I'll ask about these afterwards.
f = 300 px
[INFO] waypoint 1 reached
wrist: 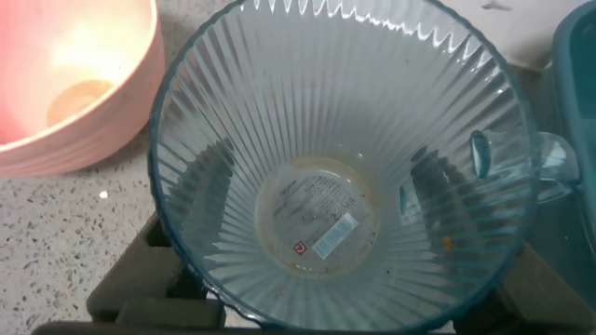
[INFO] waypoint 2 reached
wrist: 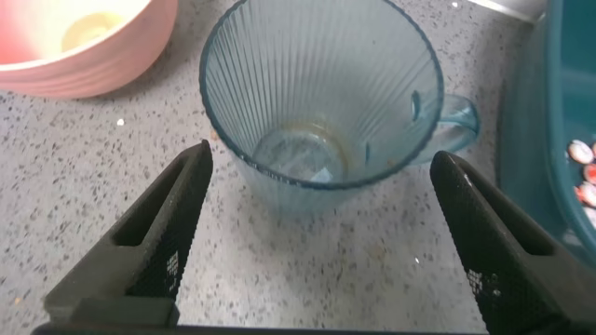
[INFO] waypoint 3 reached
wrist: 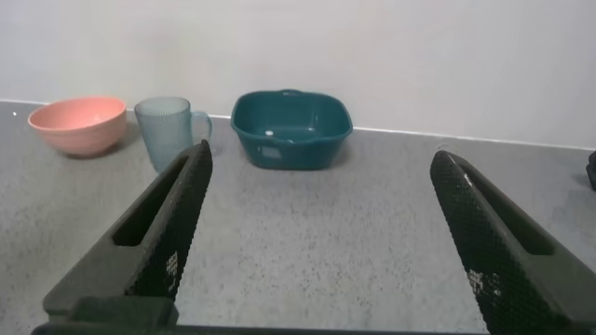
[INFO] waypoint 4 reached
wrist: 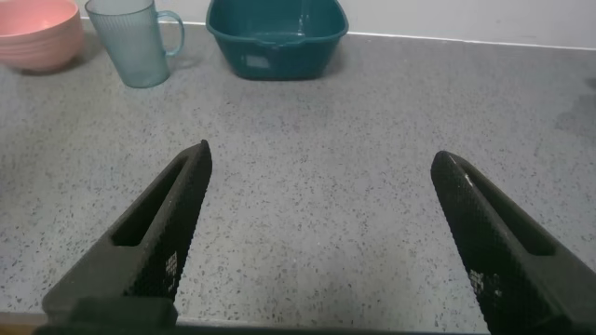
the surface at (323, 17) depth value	52.3 centimetres
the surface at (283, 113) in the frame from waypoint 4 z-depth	42.5 centimetres
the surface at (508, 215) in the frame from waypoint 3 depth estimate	8.7 centimetres
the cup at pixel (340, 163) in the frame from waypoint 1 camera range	15.2 centimetres
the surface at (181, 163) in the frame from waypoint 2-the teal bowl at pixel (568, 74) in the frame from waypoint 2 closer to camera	the surface at (181, 163) in the frame from waypoint 2
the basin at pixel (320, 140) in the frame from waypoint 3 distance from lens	47.9 centimetres
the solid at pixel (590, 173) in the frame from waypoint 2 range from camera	21.1 centimetres
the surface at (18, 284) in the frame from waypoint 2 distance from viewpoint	17.2 centimetres
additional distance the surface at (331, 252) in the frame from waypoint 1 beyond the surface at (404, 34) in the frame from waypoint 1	3.9 centimetres
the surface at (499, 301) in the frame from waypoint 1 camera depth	6.9 centimetres
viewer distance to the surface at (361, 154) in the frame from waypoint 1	14.4 centimetres
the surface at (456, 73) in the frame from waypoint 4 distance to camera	52.6 centimetres
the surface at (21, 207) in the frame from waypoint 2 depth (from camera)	18.5 centimetres
